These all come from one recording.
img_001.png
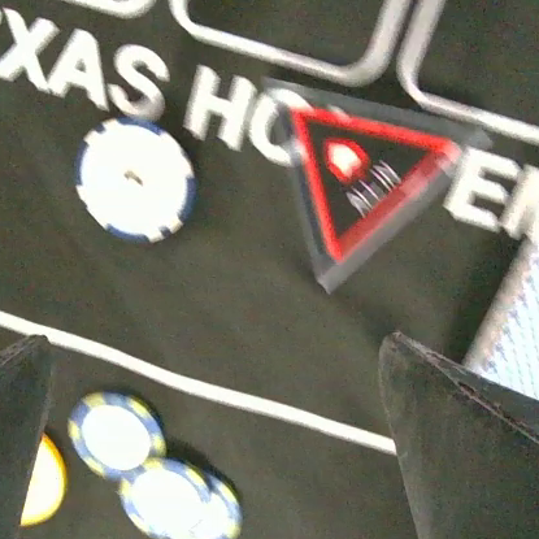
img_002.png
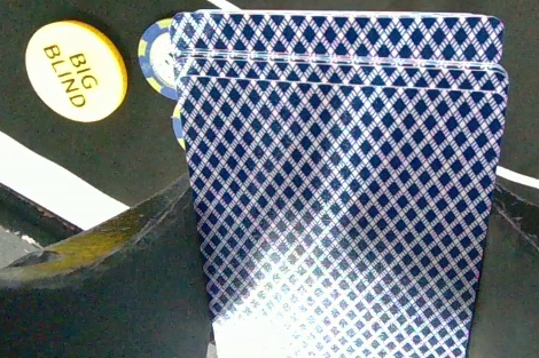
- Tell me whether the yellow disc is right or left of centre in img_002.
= left
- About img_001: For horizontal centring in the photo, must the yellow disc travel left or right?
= right
